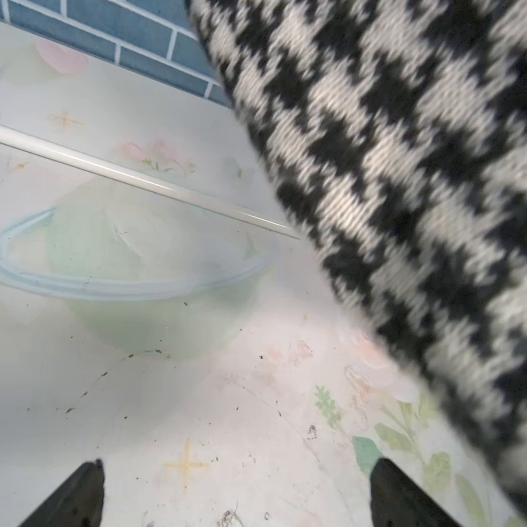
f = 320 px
Operator: how far sideways is the black-and-white houndstooth scarf @ [475, 118] from the tool tip
Measure in cm. Count left as positive.
Robot: -5.8
Operator: Vertically, in the tool's frame, how far is it from the tool tip's line to the black-and-white houndstooth scarf @ [475, 118], in cm? Positive means up.
Robot: 8.6
Operator: I'd like the distance from the camera to the black-and-white houndstooth scarf @ [475, 118]. Measure in cm.
Robot: 7.8
